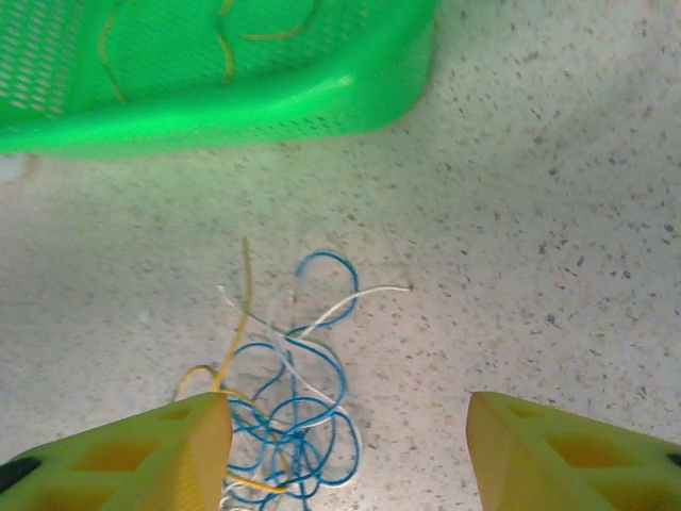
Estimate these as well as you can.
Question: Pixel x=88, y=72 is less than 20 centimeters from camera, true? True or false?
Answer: false

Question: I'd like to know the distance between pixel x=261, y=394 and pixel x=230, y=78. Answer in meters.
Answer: 0.208 meters

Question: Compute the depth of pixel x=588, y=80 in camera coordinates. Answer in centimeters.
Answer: 19.1 centimeters

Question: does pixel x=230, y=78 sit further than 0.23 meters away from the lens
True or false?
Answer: true

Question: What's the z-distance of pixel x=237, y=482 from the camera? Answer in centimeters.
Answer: 23.4 centimeters

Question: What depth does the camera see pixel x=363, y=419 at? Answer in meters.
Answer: 0.210 meters

